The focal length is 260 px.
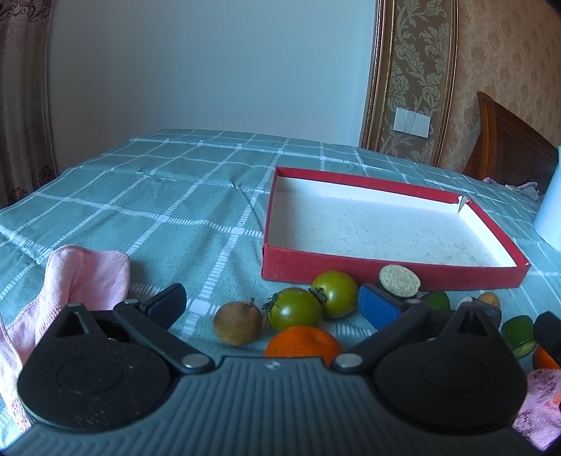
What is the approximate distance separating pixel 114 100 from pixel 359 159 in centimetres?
86.2

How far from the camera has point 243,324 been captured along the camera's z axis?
14.6cm

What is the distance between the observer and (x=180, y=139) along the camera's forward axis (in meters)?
0.582

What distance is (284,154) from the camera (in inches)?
21.25

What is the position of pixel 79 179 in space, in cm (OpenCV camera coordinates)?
(-33.0, -7.3, 35.3)

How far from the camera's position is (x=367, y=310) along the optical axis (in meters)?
0.127

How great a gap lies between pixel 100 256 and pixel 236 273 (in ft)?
0.397

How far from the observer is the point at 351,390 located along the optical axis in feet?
0.160

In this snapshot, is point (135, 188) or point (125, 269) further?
point (135, 188)

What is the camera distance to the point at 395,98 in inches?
31.43

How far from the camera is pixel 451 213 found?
1.183 ft

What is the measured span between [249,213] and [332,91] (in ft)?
2.364

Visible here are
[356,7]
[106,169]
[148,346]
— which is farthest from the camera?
[356,7]

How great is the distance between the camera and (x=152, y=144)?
552mm

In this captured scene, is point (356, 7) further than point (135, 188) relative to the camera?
Yes

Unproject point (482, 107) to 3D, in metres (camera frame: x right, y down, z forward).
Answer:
(0.982, -0.537, 0.837)

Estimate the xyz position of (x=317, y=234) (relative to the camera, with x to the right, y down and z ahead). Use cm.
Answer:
(4.8, 1.3, 27.5)

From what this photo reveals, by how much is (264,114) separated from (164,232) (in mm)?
718

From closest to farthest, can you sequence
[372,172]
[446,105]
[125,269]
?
[125,269], [372,172], [446,105]

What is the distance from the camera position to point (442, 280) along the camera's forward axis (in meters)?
0.194

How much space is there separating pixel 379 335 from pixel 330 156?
53.9 centimetres

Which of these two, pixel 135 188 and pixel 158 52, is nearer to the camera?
pixel 135 188

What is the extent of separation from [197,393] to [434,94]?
1136mm
